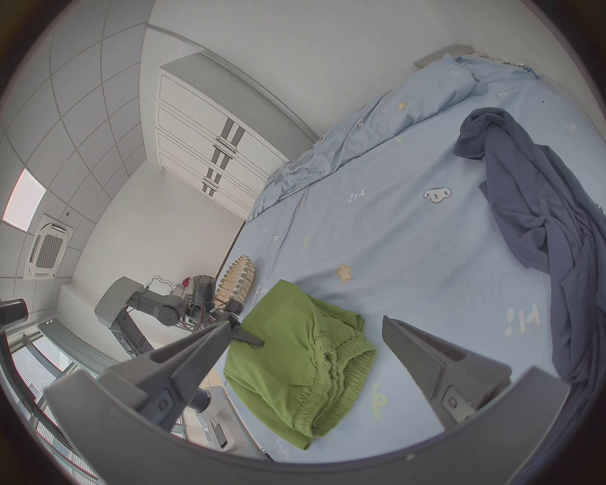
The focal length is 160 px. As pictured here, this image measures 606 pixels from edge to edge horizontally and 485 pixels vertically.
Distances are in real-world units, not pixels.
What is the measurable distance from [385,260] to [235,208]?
250.4 cm

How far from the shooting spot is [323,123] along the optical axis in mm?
1410

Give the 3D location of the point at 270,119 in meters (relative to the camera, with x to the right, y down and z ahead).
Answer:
(-0.293, -1.136, 1.273)

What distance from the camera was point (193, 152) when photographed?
5.015ft

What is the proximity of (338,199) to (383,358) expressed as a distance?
43.3cm

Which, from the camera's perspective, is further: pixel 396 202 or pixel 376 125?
pixel 376 125

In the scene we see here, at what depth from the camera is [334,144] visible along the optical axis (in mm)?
644

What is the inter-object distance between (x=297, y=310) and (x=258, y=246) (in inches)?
24.13

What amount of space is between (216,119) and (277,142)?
23.19 inches

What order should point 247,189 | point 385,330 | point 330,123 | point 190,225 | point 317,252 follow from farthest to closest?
1. point 190,225
2. point 247,189
3. point 330,123
4. point 317,252
5. point 385,330

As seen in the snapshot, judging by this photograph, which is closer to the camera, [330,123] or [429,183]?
[429,183]

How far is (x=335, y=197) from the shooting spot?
0.522m

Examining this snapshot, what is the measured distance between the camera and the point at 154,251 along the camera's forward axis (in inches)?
102.03

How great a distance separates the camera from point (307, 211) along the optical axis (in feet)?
2.050

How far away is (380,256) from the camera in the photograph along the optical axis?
28.8 cm

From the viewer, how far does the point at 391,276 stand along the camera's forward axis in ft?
0.827

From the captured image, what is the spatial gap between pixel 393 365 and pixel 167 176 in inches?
162.85

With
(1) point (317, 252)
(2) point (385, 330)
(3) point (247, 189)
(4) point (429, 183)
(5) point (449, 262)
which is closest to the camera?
(2) point (385, 330)

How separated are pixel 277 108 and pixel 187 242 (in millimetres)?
2953

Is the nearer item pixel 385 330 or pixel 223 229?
pixel 385 330

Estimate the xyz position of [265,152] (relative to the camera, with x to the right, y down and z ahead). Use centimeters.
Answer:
(-32.7, -81.6, 133.1)

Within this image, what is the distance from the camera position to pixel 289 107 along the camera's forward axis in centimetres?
133.2

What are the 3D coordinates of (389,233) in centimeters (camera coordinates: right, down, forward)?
(17.1, -2.0, 29.6)
